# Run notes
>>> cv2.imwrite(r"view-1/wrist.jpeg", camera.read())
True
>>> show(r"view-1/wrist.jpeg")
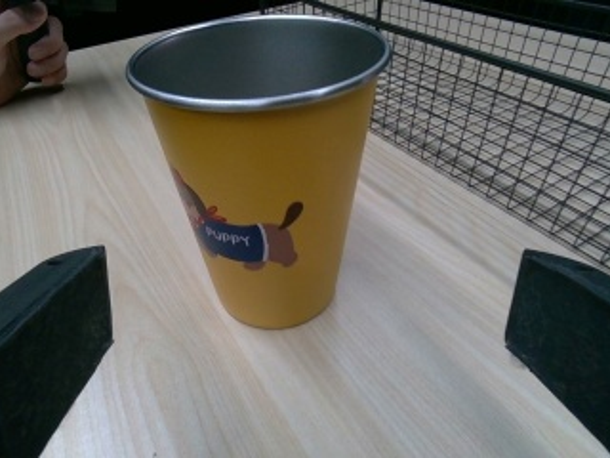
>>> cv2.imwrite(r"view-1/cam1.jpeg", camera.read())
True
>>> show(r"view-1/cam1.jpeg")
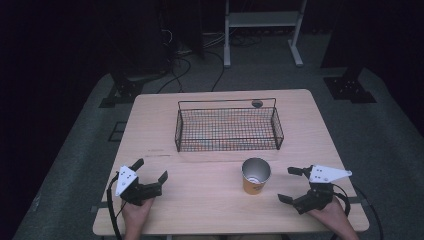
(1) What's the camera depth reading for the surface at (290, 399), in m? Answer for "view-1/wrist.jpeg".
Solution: 0.160
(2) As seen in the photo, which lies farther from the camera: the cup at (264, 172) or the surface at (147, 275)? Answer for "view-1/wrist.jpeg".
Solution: surface at (147, 275)
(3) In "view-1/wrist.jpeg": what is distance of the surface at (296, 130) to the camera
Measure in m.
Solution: 0.113
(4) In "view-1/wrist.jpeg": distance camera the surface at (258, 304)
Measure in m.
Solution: 0.171
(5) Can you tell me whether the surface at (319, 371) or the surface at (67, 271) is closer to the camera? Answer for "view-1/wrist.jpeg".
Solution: surface at (67, 271)
